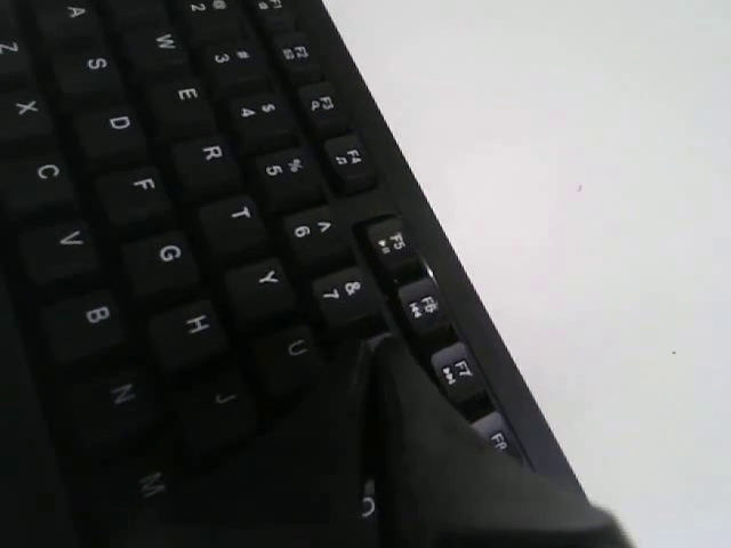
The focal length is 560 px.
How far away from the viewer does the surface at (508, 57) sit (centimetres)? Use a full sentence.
The range from the camera to the surface at (508, 57) is 23.2 centimetres.

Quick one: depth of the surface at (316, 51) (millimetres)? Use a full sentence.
The distance between the lens and the surface at (316, 51) is 174 millimetres.

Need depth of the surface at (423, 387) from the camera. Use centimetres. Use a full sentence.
Relative to the camera, the surface at (423, 387) sits at a depth of 9.3 centimetres.

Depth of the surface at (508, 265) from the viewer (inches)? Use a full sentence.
In camera coordinates, the surface at (508, 265) has a depth of 7.5 inches.

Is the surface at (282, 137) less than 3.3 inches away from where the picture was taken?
Nope.

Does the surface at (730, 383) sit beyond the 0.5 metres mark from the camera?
Nope.

